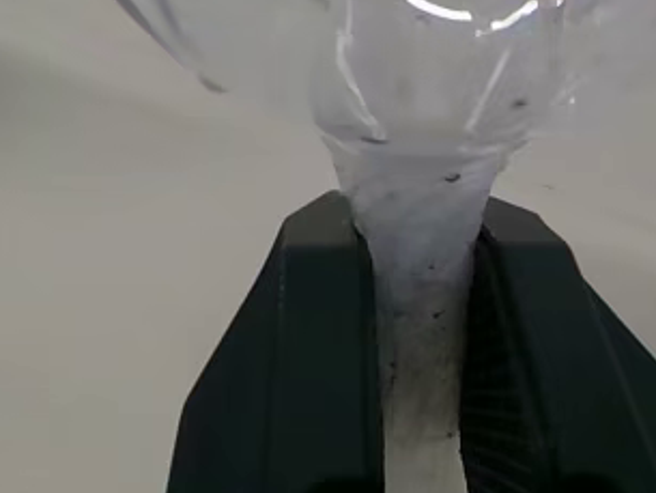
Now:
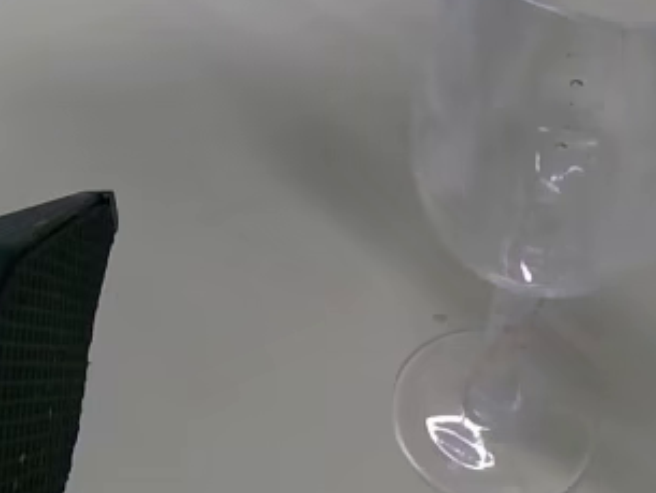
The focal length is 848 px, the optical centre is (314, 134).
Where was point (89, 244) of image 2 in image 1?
on the gripper
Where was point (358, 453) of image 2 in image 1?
out of view
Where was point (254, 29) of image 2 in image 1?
out of view
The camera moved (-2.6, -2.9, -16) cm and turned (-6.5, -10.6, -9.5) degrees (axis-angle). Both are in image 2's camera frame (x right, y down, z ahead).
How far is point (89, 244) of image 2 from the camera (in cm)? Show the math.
Same point in image 1: it moves with the camera, so can't triangulate
Depth ~ 9.0 cm
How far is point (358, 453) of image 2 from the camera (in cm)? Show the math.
Same point in image 1: out of view, so can't triangulate
Depth ~ 28.1 cm
